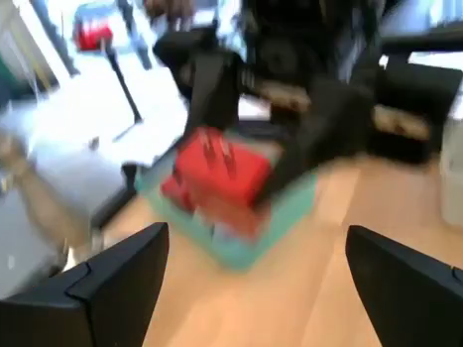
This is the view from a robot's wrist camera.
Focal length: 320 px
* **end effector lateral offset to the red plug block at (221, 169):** 1.3 centimetres left
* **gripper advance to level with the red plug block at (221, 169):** 6.2 centimetres
